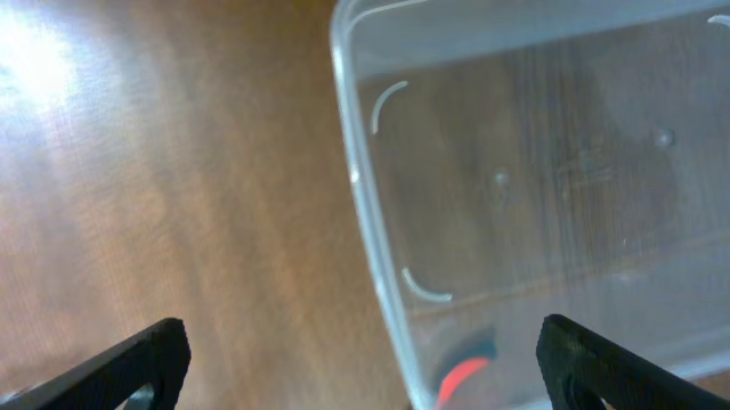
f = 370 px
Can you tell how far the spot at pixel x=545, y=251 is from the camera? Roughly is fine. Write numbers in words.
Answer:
Twenty-five centimetres.
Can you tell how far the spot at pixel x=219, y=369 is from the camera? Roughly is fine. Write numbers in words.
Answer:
Twenty-four centimetres.
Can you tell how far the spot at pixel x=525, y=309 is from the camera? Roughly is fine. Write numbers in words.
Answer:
Twenty-five centimetres.
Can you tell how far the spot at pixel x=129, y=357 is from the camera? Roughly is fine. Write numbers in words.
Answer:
Seven centimetres.
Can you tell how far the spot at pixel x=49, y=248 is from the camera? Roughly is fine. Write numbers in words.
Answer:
Twenty-two centimetres.
